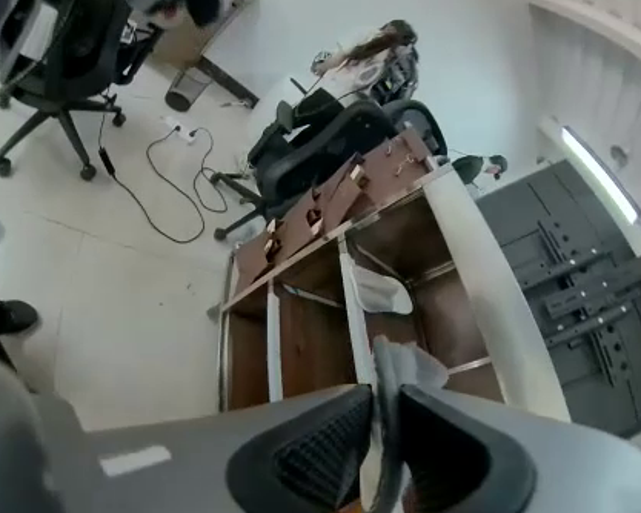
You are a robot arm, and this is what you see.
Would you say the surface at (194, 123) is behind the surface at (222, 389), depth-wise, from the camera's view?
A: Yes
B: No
A
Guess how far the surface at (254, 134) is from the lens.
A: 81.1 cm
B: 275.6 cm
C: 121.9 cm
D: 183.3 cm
D
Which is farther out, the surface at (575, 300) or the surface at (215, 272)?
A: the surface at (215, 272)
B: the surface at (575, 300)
A
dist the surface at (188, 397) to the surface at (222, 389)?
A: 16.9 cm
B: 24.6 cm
A
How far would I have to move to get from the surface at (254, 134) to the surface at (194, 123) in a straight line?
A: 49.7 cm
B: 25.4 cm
A
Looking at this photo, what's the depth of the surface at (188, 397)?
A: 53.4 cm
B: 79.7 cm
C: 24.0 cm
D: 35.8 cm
B
